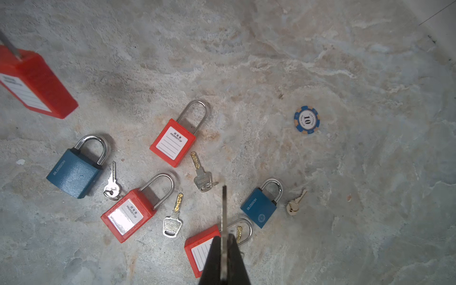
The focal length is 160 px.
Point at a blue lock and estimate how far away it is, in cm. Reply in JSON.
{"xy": [258, 207], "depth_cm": 21.2}
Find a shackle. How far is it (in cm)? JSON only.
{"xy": [193, 101], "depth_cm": 21.4}
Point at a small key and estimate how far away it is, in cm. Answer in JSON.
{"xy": [171, 222], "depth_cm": 21.1}
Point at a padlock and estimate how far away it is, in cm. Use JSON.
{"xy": [75, 173], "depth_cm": 18.7}
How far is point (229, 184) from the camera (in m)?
0.223
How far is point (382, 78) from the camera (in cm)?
26.4
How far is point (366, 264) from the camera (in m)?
0.238
